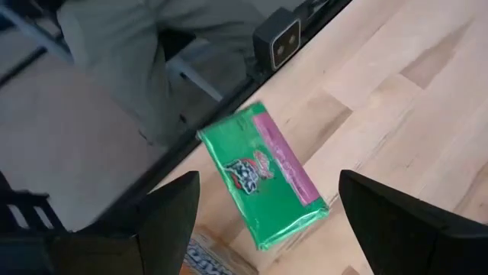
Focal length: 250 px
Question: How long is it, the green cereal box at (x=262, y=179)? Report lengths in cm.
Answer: About 7.4 cm

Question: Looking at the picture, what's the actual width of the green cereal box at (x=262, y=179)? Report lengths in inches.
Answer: About 1.6 in

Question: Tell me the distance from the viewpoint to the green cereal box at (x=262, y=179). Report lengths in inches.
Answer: About 5.3 in

